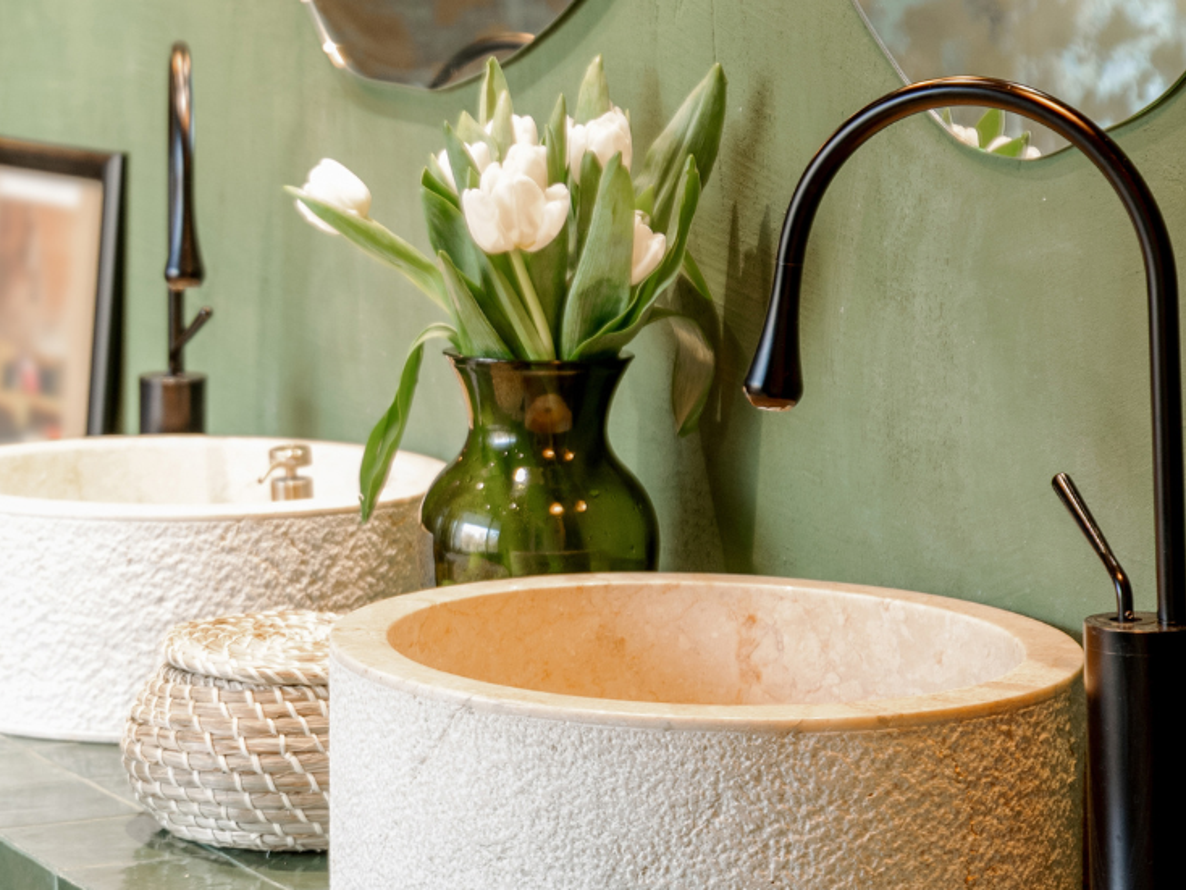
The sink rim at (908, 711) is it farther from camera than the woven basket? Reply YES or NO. NO
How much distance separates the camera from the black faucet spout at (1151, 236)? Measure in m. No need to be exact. Roughly 1.6m
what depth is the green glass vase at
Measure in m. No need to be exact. Roughly 2.0m
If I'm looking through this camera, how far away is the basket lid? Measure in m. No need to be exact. Roughly 2.0m
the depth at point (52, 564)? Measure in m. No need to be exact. Roughly 2.2m
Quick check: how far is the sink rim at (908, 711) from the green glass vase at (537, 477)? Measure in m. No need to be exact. Roughly 0.5m
